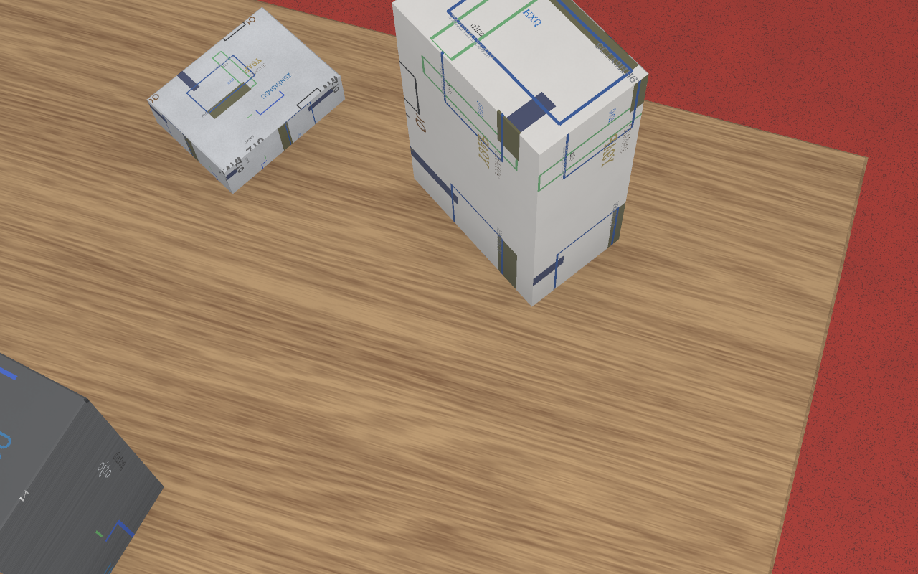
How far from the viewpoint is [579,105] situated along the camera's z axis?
0.577 m

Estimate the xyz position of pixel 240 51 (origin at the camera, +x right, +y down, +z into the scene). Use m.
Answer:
(-0.122, -0.132, 0.760)

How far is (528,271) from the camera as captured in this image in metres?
0.686

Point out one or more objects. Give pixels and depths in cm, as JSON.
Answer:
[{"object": "box", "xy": [521, 128], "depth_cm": 57.4}]

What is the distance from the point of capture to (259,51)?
0.760 m

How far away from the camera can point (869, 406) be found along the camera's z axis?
1.342 meters

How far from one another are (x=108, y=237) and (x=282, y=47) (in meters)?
0.143

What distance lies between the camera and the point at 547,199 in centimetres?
61.5

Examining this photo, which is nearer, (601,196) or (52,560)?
(52,560)

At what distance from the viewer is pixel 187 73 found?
29.74 inches

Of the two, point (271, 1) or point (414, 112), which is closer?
point (414, 112)

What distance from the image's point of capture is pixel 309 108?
752 mm

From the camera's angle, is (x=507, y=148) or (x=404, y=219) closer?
(x=507, y=148)

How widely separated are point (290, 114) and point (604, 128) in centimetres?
21.5

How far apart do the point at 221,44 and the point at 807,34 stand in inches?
36.59

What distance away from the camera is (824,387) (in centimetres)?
135.1

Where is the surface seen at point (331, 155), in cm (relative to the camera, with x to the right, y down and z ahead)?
(-7.2, -7.4, 76.2)

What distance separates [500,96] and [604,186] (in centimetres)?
9.7
